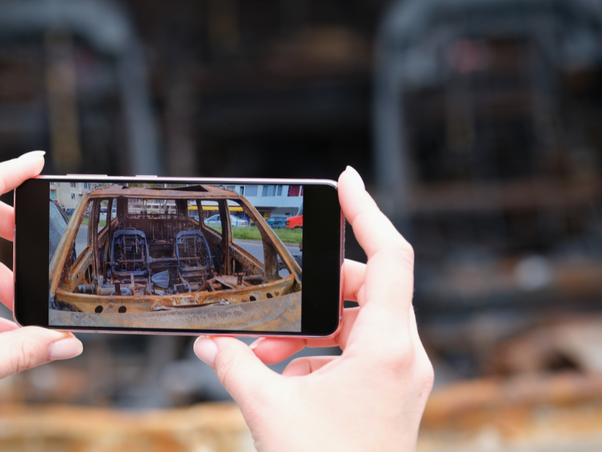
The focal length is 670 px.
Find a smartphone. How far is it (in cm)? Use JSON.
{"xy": [178, 256], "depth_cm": 30.8}
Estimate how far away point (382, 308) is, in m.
0.24
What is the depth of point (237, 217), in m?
0.30
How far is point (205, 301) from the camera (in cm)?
30.7
